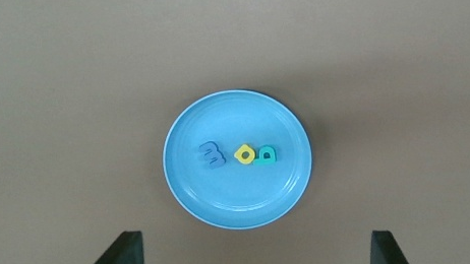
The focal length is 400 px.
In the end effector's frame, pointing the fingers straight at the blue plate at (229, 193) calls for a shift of 6.6 centimeters left and 11.5 centimeters down.
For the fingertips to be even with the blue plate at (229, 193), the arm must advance 38.1 centimeters.
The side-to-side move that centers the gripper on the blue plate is 6.6 centimeters left.
